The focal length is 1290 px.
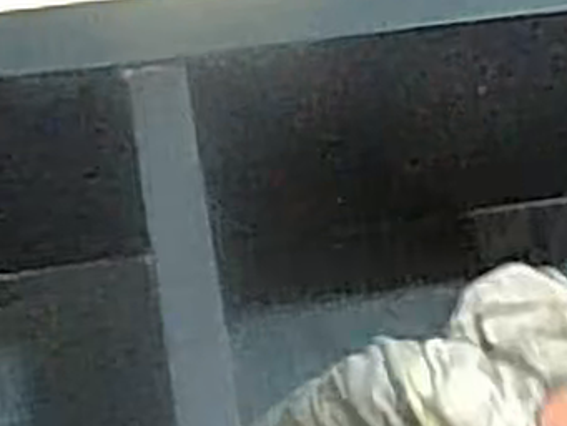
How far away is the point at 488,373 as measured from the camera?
1.657 feet

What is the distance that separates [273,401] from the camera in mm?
561

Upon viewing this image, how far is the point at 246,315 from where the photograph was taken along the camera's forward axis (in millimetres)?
575

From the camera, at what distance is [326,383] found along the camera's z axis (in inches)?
21.21

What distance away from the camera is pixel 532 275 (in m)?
0.577

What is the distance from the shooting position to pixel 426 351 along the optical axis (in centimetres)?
52.7

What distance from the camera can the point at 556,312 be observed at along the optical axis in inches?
22.13
